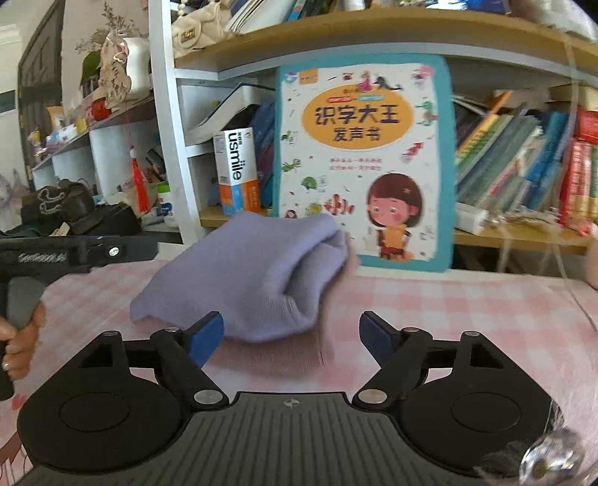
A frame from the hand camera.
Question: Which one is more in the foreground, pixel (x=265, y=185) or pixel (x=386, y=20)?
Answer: Pixel (x=386, y=20).

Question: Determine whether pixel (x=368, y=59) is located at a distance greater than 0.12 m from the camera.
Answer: Yes.

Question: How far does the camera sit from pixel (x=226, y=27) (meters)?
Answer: 0.253 m.

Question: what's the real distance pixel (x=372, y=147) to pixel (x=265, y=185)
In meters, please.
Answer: 0.208 m.

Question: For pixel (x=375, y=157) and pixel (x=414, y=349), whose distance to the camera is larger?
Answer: Pixel (x=375, y=157).

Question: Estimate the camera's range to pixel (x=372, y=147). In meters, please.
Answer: 0.320 m.

